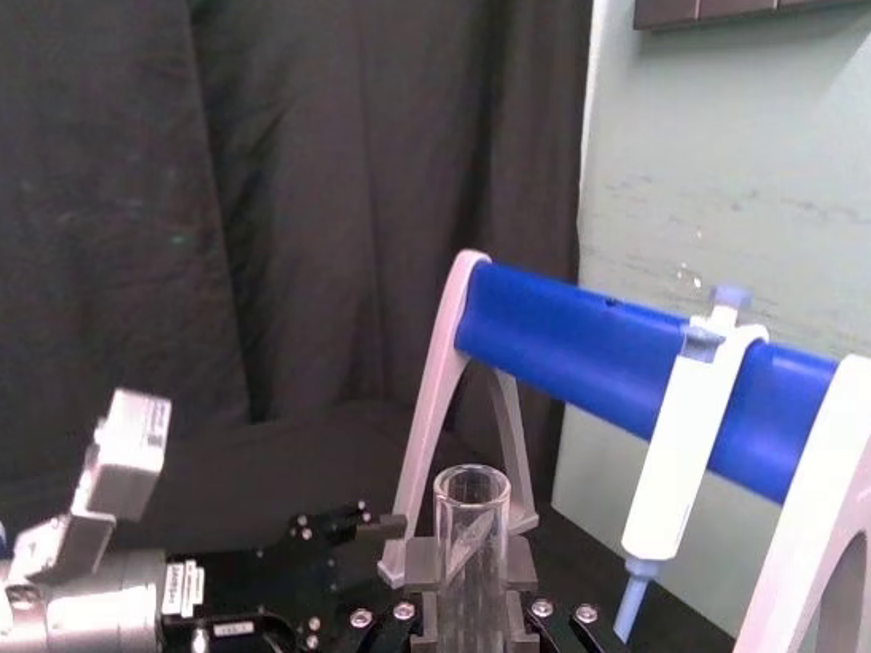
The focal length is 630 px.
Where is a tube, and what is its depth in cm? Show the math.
Position in the image: (470, 492)
Edge pixels: (438, 574), (505, 574)
Apparent size = 505 - 438 = 67 px
Physical size ≈ 1.5 cm
Depth = focal length * physical size / apparent size = 630 * 1.5 / 67 = 14.1 cm
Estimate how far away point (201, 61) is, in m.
0.654
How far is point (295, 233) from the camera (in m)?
0.767
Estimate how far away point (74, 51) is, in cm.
58.0
